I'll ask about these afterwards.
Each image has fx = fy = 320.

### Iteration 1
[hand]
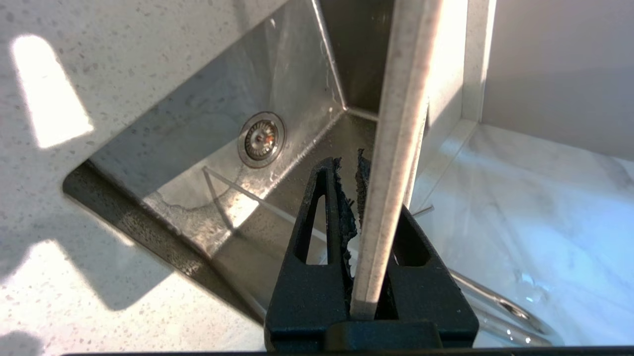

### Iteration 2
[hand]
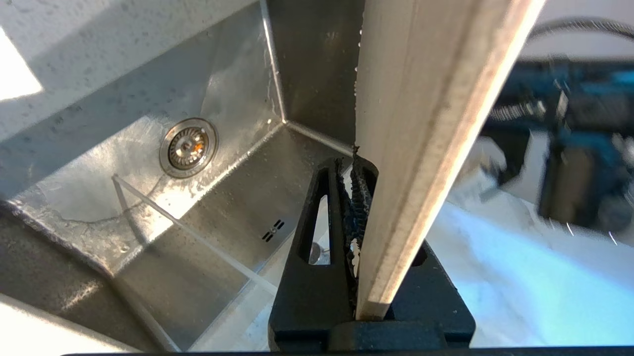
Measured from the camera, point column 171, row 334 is 50.0 centimeters away.
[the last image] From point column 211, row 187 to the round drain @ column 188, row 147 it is 11.1 centimeters.
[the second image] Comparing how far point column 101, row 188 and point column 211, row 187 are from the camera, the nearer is point column 101, row 188.
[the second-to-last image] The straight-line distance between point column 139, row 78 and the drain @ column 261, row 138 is 40.2 centimeters.
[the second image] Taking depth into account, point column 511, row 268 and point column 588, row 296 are 13.2 centimeters apart.
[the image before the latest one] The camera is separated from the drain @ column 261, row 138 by 63.5 centimeters.
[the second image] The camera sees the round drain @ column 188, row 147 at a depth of 57.1 centimeters.
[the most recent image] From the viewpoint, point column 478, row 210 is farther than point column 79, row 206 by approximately 25.0 centimeters.
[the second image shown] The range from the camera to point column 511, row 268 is 62.6 centimeters.
